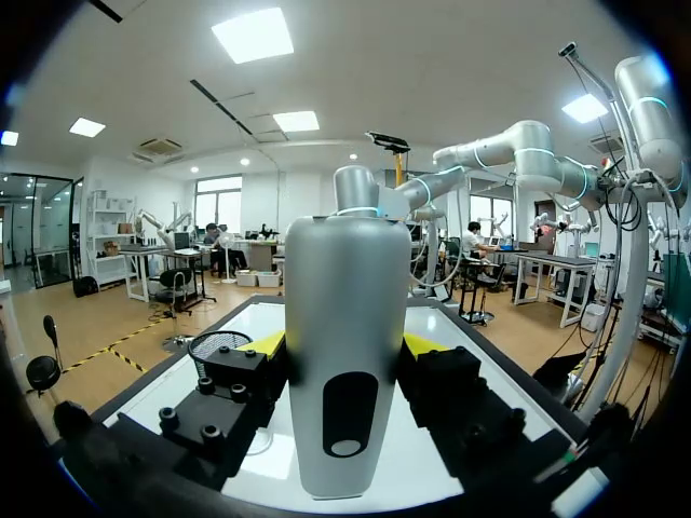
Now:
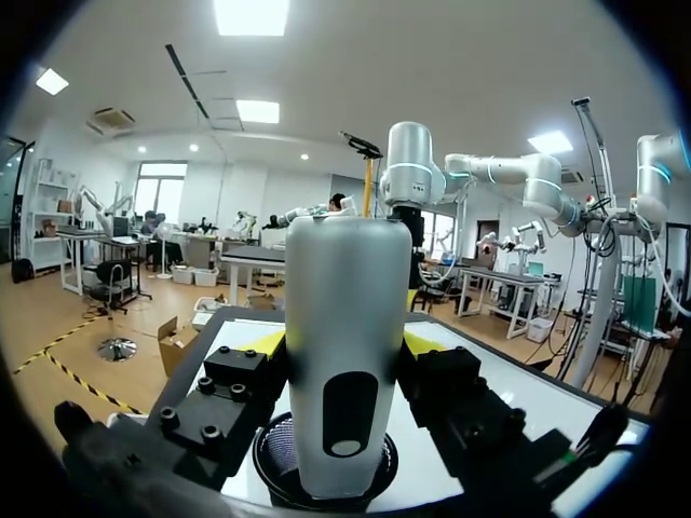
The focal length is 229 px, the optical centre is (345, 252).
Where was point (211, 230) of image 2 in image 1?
[272, 235]
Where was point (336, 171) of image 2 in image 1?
[388, 166]
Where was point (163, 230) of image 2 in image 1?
[225, 239]
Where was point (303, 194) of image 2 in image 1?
hidden
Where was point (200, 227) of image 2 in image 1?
[261, 233]
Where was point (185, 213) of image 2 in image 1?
[246, 221]
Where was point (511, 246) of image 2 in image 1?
[562, 226]
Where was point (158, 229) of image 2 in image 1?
[219, 239]
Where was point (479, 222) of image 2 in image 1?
[536, 203]
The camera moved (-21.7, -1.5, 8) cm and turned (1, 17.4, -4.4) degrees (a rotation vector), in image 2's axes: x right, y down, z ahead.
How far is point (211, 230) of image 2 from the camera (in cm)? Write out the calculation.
Match in image 1: (272, 235)
Lens distortion: too large to triangulate
Depth by eye ~ 396.1 cm
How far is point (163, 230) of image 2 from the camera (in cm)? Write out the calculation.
Match in image 1: (225, 239)
Lens distortion: too large to triangulate
Depth by eye ~ 308.8 cm
